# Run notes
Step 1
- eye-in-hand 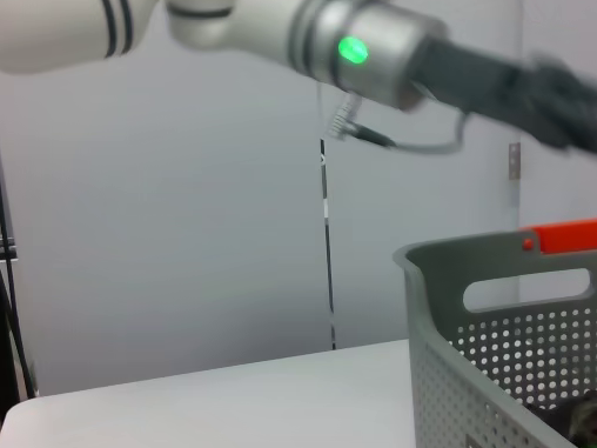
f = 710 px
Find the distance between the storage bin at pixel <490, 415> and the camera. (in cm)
40.1 centimetres
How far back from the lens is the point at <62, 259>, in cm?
87.8 centimetres
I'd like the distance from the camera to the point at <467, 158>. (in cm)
90.1 centimetres
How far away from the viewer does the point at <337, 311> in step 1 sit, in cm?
95.2 centimetres
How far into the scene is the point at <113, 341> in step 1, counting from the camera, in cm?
91.0 centimetres
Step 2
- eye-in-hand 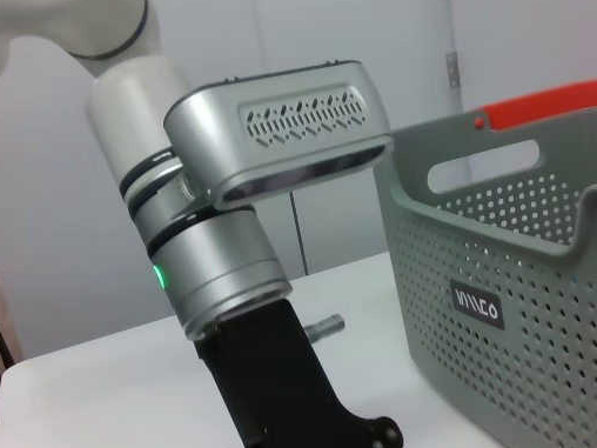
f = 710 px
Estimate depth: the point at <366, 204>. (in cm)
100.3 centimetres
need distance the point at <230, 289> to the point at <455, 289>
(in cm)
18.4 centimetres
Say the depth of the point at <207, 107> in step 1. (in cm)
86.0 centimetres
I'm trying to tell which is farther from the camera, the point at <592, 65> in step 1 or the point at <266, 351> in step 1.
The point at <266, 351> in step 1
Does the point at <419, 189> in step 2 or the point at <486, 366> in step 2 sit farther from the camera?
The point at <419, 189> in step 2
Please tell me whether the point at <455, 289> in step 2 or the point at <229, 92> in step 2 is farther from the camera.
The point at <455, 289> in step 2
